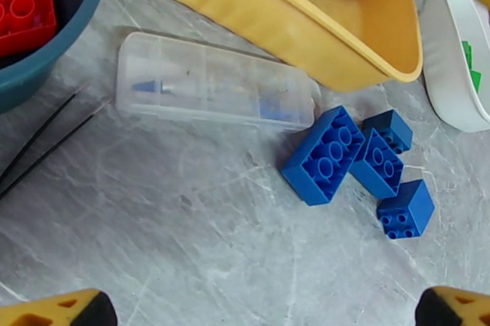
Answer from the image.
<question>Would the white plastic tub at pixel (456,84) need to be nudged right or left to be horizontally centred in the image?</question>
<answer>left</answer>
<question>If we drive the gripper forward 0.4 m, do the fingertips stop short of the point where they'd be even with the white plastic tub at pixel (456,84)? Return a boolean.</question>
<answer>false</answer>
